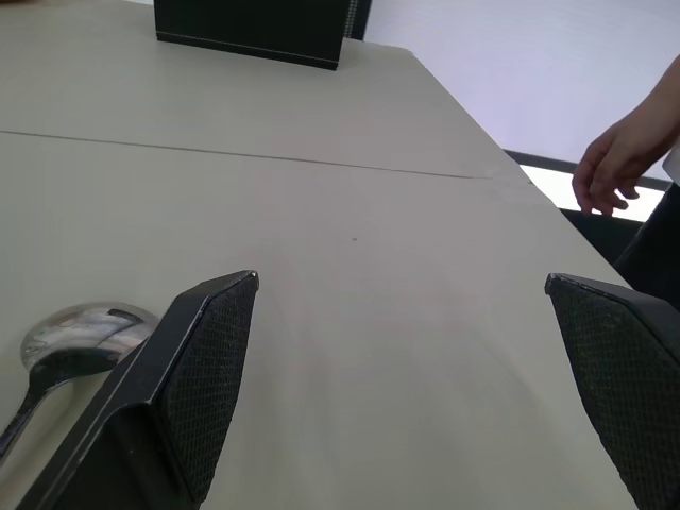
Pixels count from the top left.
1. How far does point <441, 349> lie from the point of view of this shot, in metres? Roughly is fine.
Roughly 0.17 m.
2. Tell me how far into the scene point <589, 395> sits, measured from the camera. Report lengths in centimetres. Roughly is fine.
Roughly 8 cm.
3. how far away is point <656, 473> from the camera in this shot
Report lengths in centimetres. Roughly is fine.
Roughly 7 cm.
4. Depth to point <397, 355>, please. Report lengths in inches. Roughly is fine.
Roughly 6 in.
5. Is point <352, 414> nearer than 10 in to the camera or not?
Yes.
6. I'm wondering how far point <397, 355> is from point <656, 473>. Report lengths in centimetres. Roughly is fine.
Roughly 10 cm.
